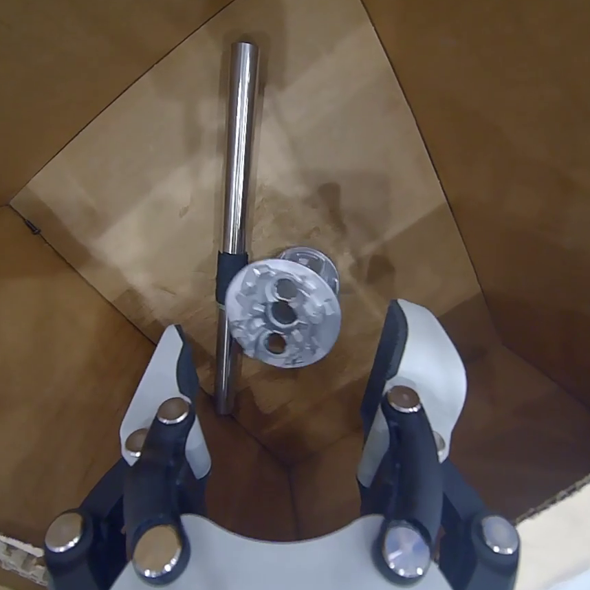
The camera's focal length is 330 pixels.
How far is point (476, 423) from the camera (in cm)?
20.5
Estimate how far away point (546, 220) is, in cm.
13.0
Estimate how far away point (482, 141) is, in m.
0.14
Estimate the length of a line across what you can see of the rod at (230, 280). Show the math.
Actual size ≈ 22.2 cm
Edges: (222, 414), (246, 42)
Size in pixels = √((246 - 222)² + (414 - 42)²) = 373 px
